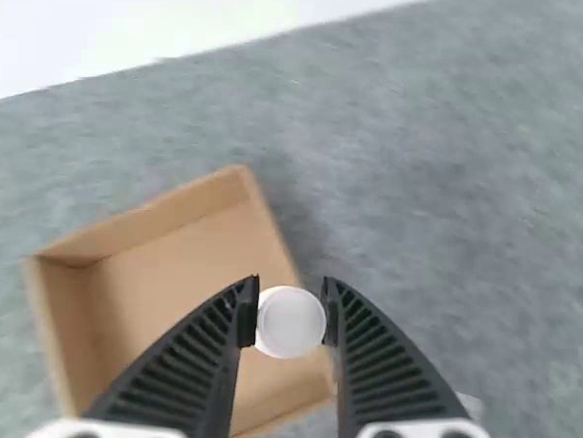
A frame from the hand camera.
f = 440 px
the spot at (188, 204) observed depth ... 34.4 cm
the white round cap at (290, 323) depth estimate ... 12.8 cm
larger camera distance the spot at (567, 177) or the spot at (95, 430) ... the spot at (567, 177)
the spot at (269, 251) depth value ... 34.1 cm
